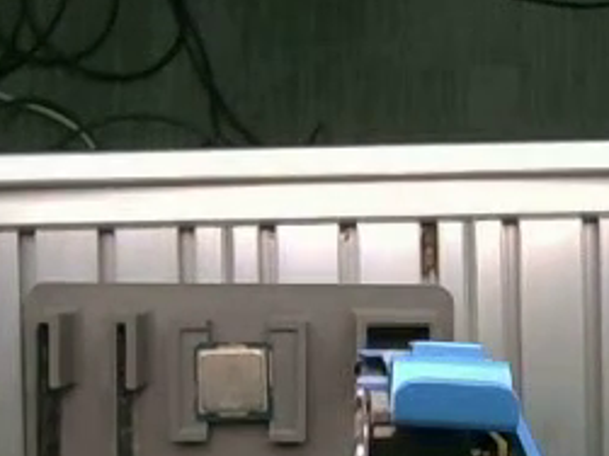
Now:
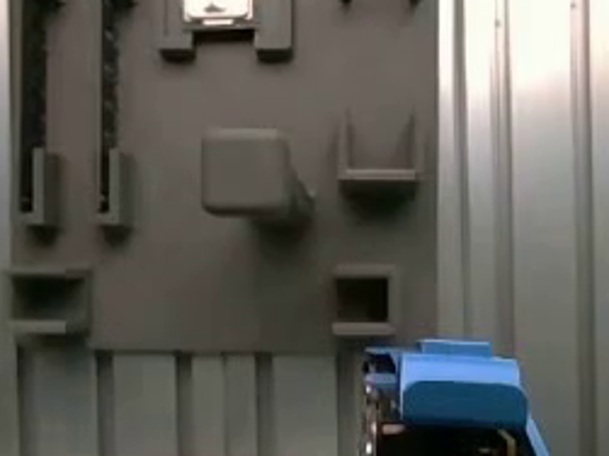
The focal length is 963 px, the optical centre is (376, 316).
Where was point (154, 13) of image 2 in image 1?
[168, 399]
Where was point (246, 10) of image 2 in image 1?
[260, 402]
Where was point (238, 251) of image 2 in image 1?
out of view
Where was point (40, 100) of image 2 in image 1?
out of view
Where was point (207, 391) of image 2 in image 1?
out of view
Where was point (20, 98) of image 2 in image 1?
out of view
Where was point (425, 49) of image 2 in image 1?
hidden
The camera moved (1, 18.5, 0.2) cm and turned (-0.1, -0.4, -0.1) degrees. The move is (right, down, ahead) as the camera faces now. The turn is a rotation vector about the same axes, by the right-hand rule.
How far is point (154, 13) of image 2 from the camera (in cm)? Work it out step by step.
Same point in image 1: (168, 399)
Lens distortion: small
Corrected for the turn = (168, 399) rotated by (0.1, 0.4, 0.1) degrees = (175, 397)
Shift in y = 397 - 13 = 384 px
Pixels from centre = 397 - 316 = 81 px
Depth = (focal length × move down - pixels from centre × move ahead) / shift = (963 × 18.5 - 81 × 0.2) / 384 = (17815.5 - 16.2) / 384 = 17799.3 / 384 = 46.4 cm
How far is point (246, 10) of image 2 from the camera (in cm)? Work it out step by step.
Same point in image 1: (260, 402)
Lens distortion: small
Corrected for the turn = (260, 402) rotated by (0.1, 0.4, 0.1) degrees = (267, 400)
Shift in y = 400 - 10 = 390 px
Pixels from centre = 400 - 316 = 84 px
Depth = (focal length × move down - pixels from centre × move ahead) / shift = (963 × 18.5 - 84 × 0.2) / 390 = (17815.5 - 16.8) / 390 = 17798.7 / 390 = 45.6 cm
